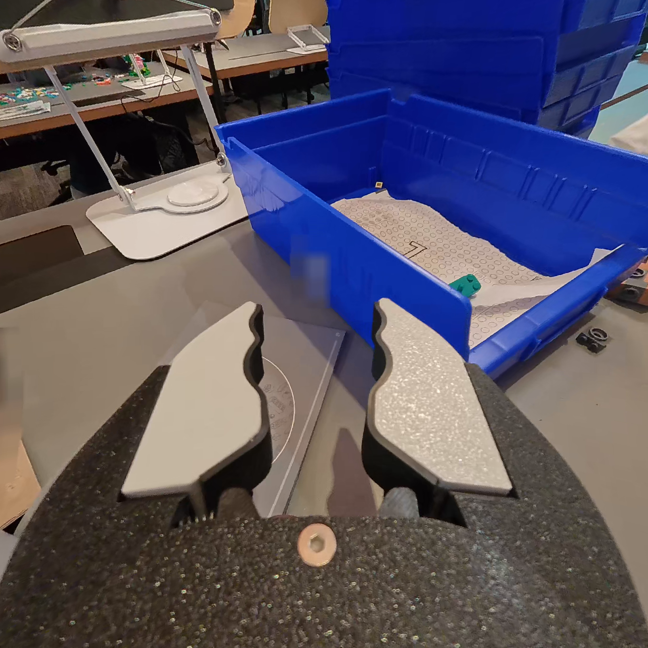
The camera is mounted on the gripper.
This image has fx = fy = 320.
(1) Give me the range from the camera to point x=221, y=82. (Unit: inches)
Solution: 66.5
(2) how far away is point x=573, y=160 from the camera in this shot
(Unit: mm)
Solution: 250
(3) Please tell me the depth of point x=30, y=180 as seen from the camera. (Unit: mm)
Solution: 2461
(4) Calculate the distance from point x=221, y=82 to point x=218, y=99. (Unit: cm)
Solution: 43.5
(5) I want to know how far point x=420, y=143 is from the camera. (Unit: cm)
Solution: 35.3
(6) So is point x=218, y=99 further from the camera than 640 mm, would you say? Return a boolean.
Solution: true
